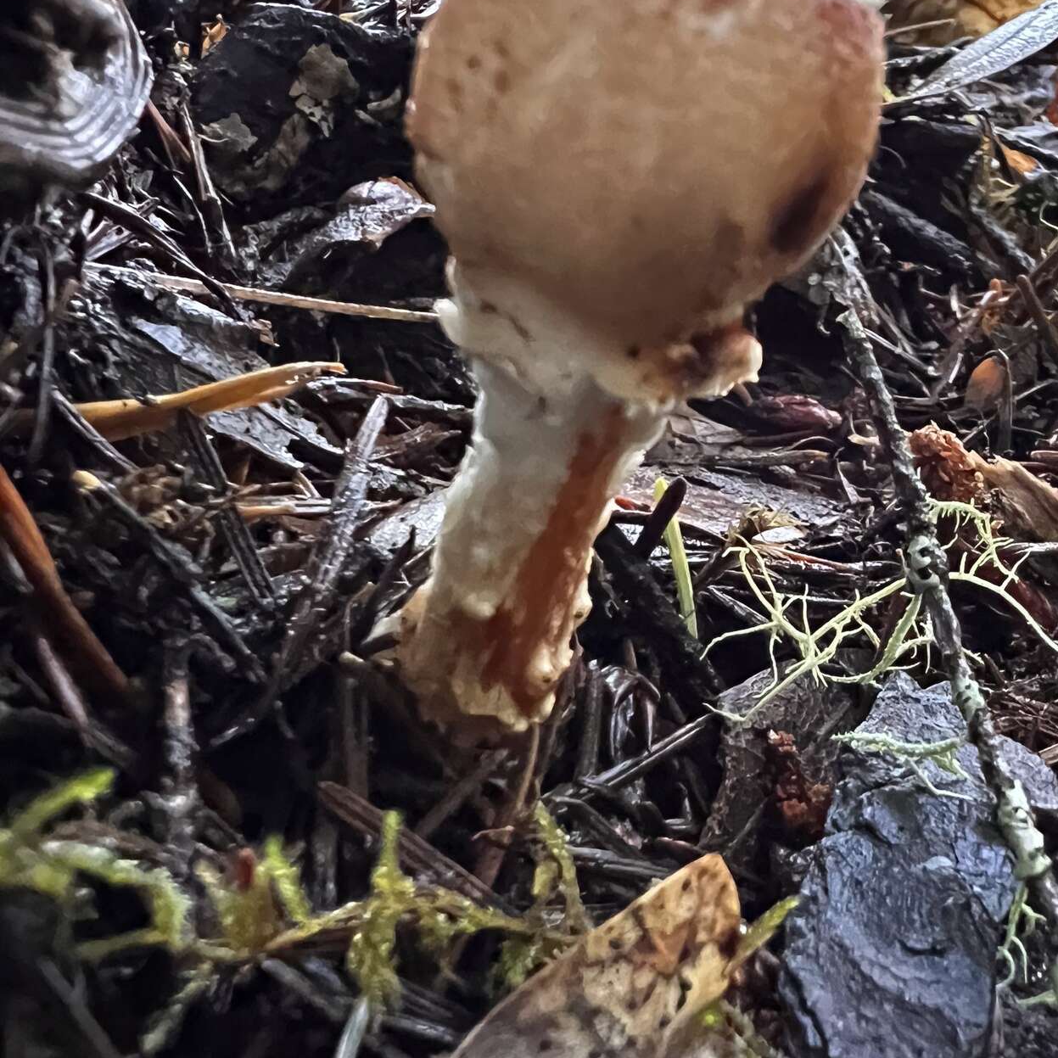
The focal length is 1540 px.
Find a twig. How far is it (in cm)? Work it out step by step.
Position in the image: (261, 295)
Edge pixels: (87, 267), (439, 319)
Apparent size = √((439 − 87)² + (319 − 267)²) = 356 px
Real size ≈ 4.6 cm
Distance = focal length × real size ÷ apparent size = 1540 × 4.6 ÷ 356 = 19.9 cm
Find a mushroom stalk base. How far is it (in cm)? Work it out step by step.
Position in the image: (518, 551)
Edge pixels: (452, 724), (581, 380)
Apparent size = √((581 − 452)² + (724 − 380)²) = 367 px
Real size ≈ 3.6 cm
Distance = focal length × real size ÷ apparent size = 1540 × 3.6 ÷ 367 = 15.1 cm
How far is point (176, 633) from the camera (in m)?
0.151
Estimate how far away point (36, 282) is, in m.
0.158
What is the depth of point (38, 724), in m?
0.137
